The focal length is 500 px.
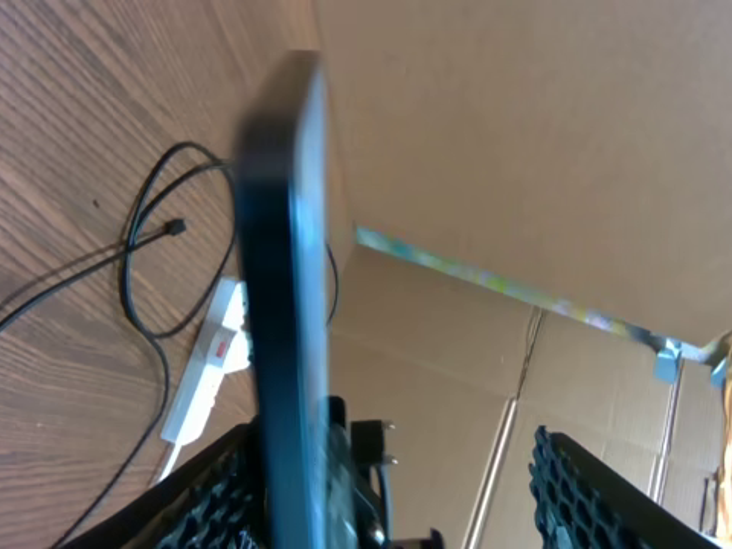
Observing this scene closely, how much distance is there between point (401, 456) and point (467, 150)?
0.616m

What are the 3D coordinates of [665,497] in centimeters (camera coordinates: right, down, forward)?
(59.6, 44.5, 92.8)

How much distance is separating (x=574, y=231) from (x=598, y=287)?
19.8 centimetres

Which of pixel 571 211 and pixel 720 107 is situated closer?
pixel 720 107

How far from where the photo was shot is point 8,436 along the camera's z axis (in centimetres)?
39.1

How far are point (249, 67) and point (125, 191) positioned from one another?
191 mm

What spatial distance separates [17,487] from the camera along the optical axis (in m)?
0.417

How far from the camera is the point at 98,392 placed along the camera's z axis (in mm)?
471

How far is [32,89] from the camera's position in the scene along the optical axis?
314 millimetres

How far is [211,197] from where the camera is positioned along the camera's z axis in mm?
529

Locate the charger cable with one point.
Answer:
(128, 275)

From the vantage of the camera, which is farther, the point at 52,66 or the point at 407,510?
the point at 407,510

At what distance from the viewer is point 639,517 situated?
5.9 cm

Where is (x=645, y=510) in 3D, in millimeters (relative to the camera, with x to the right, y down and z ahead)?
(36, 31, 61)

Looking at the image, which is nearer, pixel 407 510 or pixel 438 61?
pixel 438 61

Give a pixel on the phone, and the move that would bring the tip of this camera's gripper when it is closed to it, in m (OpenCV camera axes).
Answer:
(282,290), offset (-0.018, -0.032, -0.029)

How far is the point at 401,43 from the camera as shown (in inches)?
23.79

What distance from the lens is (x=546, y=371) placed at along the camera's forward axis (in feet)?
3.404

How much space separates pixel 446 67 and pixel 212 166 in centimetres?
31.2
